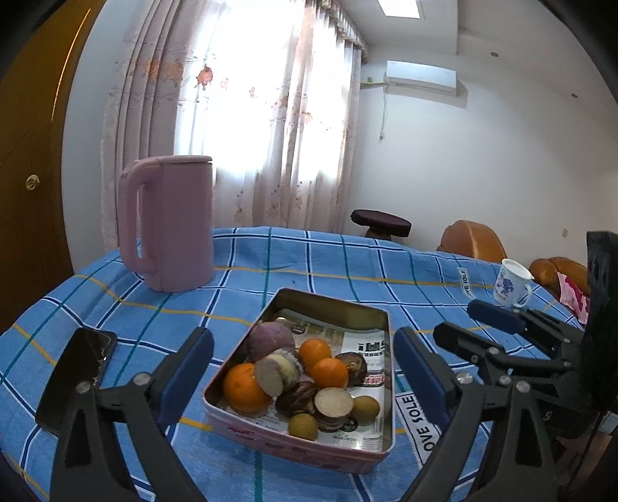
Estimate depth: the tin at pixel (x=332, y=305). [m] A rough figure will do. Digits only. 0.31
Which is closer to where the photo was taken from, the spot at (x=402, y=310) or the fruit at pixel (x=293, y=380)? fruit at pixel (x=293, y=380)
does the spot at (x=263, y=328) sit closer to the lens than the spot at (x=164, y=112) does Yes
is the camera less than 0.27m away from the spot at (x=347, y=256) No
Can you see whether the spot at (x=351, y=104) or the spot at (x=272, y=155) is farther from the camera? spot at (x=351, y=104)
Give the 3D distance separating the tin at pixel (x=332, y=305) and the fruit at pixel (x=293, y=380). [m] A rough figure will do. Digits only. 0.15
